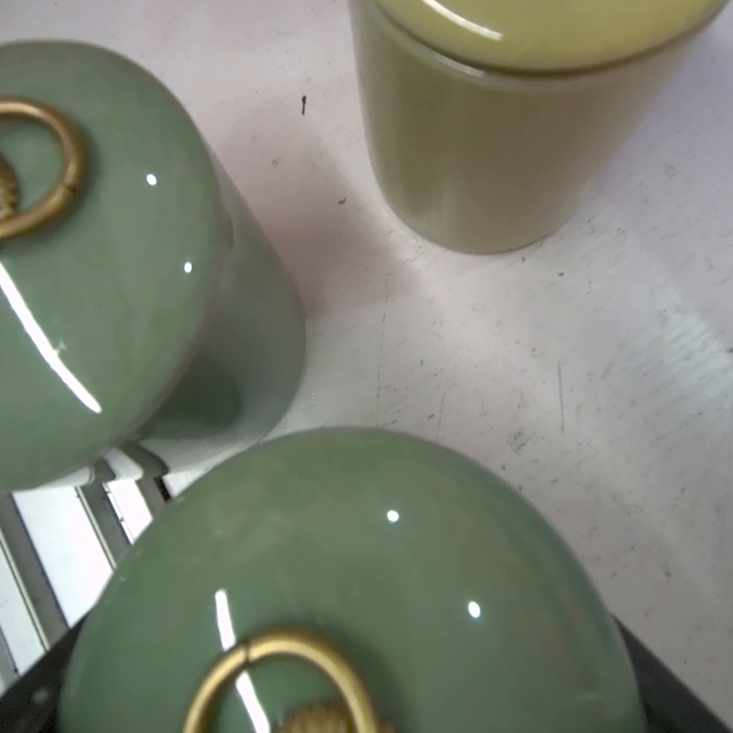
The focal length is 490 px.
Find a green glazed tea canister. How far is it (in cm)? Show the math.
Location: (49, 303)
Edges: (16, 44), (71, 473)
Size in pixels = √((71 − 16)² + (473 − 44)²) = 433 px
Actual size ≈ 7.2 cm
Depth = focal length × actual size / size in pixels = 490 × 7.2 / 433 = 8.1 cm
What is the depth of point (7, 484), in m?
0.08
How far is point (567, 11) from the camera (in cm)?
7.8
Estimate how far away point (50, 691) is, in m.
0.07
